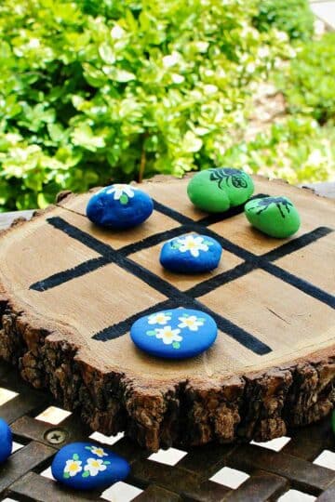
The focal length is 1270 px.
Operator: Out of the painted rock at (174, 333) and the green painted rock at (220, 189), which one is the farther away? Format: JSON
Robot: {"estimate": "green painted rock"}
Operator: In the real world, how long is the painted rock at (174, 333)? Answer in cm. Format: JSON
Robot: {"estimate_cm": 5.9}
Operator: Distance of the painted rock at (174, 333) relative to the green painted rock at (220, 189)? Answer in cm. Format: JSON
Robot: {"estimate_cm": 19.8}
